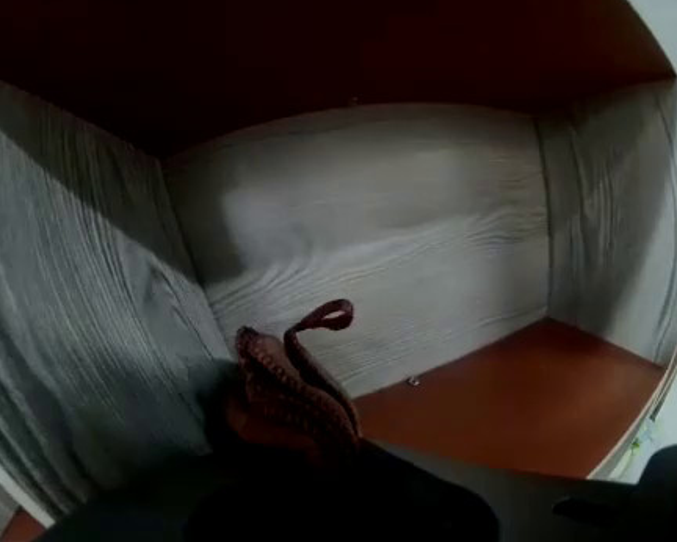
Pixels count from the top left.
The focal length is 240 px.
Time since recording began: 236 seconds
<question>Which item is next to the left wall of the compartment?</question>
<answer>The folded cloth with a loop</answer>
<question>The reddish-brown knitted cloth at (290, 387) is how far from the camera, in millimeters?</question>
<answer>90 millimeters</answer>
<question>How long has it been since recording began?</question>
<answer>236 seconds</answer>
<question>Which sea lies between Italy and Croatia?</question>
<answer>The Adriatic Sea lies between Italy and Croatia.</answer>
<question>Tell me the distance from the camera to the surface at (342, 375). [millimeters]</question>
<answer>171 millimeters</answer>
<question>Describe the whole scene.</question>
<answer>The camera looks into an open compartment with grey wood-grain walls and a reddish-brown floor. A folded reddish-brown cloth with a loop stands toward the left, near the dark gripper at the bottom of the view. The rest of the compartment looks mostly empty.</answer>
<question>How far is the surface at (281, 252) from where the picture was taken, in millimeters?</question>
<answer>154 millimeters</answer>
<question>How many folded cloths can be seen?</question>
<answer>One</answer>
